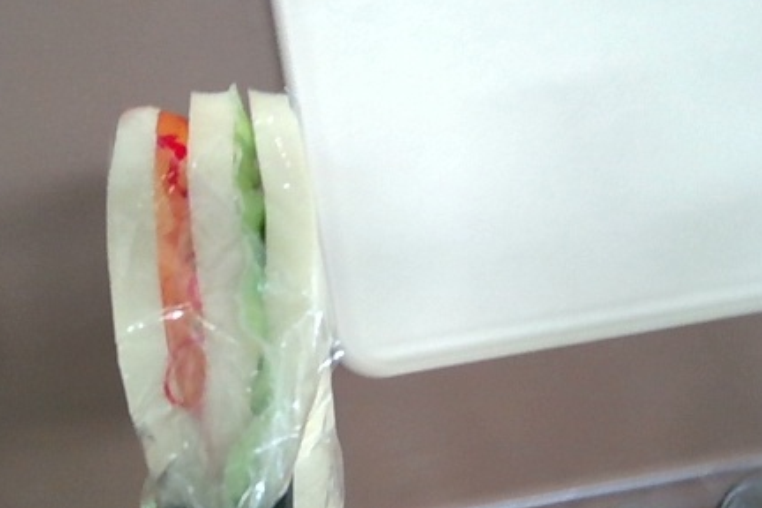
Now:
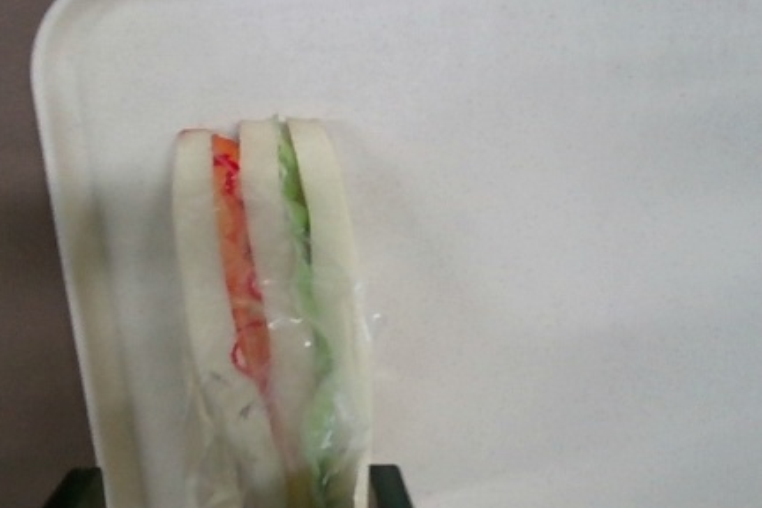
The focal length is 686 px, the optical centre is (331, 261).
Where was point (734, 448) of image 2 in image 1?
[697, 203]
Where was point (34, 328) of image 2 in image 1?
hidden
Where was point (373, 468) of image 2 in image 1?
on the gripper
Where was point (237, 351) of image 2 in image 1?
moved
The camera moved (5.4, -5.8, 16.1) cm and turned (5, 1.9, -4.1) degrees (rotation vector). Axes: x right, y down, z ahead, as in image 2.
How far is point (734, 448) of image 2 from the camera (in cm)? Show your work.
Match in image 1: (697, 203)
Lens distortion: small
Corrected for the turn = (697, 203) rotated by (-5, -1.9, 4.1) degrees = (669, 288)
Disparity in y = 288 - 448 = -160 px
Pixels from centre = 288 - 261 = 27 px
Depth = (focal length * move down - pixels from centre * move ahead) / disparity = (686 * (-5.8) - 27 * 16.1) / (-160) = (-3978.8 - 434.7) / (-160) = -4413.5 / (-160) = 27.6 cm
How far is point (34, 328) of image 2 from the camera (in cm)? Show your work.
Match in image 1: hidden, so can't triangulate
Depth: about 23.7 cm
